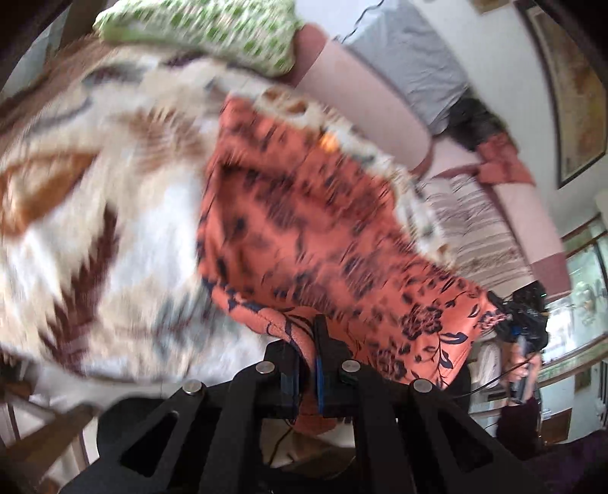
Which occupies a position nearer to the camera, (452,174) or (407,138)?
(407,138)

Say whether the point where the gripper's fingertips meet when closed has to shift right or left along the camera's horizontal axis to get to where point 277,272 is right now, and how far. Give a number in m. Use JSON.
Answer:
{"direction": "left", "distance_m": 0.024}

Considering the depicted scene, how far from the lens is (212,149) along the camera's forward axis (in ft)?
0.894

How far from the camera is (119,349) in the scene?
0.471 feet

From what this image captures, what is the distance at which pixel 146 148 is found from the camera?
0.207 m

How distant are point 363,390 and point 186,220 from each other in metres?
0.200

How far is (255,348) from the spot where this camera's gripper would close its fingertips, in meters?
0.117

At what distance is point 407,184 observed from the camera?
79.7 cm

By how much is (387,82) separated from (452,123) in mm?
454

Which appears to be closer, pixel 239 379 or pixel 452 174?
pixel 239 379

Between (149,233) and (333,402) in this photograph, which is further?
(149,233)

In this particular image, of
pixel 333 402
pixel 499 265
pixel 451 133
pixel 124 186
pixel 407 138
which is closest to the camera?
pixel 333 402

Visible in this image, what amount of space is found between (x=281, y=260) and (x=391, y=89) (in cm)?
87.8

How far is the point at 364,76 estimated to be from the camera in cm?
59.4

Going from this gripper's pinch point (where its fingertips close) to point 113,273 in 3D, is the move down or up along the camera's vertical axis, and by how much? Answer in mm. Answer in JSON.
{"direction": "up", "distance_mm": 25}

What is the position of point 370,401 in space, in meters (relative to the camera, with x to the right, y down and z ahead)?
(0.020, 0.041, 0.057)

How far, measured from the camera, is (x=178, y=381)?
17.5 cm

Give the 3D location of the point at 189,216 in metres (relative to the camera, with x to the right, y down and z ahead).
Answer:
(-0.107, -0.043, 0.198)

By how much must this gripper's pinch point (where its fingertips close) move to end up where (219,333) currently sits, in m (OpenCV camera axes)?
(-0.079, 0.032, 0.074)

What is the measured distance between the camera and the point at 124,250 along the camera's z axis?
0.544 feet

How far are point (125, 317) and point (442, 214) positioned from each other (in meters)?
1.051

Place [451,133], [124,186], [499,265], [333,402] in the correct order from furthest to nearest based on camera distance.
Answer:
1. [451,133]
2. [499,265]
3. [124,186]
4. [333,402]

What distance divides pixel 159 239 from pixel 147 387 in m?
0.139

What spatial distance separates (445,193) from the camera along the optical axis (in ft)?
2.945

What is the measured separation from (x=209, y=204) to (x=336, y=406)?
0.681ft

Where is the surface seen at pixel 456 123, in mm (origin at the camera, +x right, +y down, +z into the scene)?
(759, -684, 821)

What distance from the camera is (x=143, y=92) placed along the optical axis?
22.7cm
